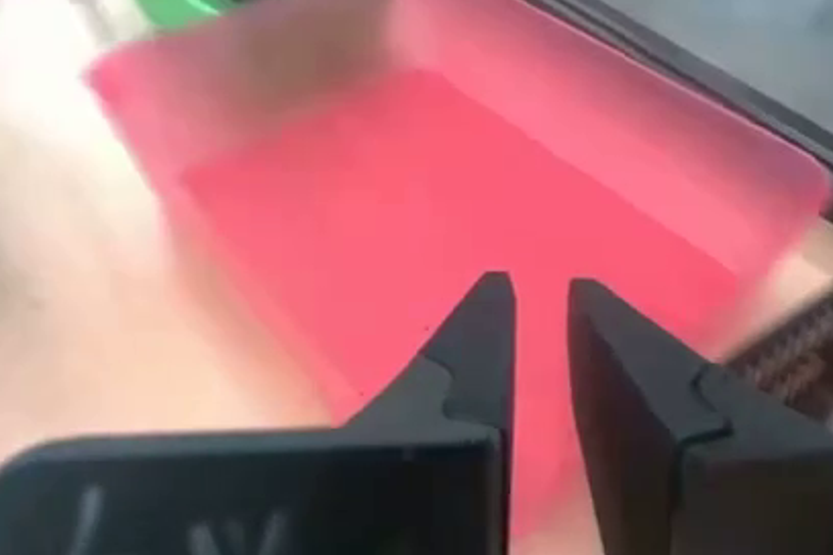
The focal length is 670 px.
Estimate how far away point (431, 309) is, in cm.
27.6
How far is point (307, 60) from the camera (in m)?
0.350
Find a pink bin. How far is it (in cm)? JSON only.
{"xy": [497, 149], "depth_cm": 35.0}
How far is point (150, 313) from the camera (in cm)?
26.9
